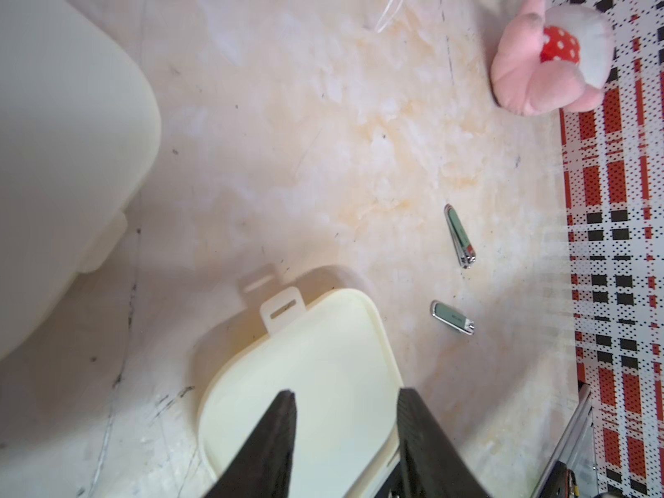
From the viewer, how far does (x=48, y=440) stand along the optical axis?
3.79 inches

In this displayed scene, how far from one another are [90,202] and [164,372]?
2.67 inches

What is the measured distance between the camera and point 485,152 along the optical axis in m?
0.285

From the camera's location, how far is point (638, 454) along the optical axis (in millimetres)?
474

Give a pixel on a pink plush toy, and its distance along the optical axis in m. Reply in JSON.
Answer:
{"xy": [546, 64], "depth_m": 0.248}

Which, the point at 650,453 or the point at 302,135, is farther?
the point at 650,453

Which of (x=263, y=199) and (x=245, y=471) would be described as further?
(x=263, y=199)

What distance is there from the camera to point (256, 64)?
0.460ft

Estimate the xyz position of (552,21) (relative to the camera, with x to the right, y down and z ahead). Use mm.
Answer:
(237, -229, 287)

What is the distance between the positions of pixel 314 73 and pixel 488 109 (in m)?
0.225

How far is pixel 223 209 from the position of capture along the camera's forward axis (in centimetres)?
13.0

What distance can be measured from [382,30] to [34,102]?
0.198 m

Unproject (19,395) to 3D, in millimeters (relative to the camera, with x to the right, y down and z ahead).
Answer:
(-98, 43, 93)

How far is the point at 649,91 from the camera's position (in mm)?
413

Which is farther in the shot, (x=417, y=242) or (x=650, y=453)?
(x=650, y=453)

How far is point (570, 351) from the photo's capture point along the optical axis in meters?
0.450

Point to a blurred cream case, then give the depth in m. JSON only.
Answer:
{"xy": [30, 172], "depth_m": 0.075}

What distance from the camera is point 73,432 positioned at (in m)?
0.100

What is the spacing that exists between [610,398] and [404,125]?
0.646 metres
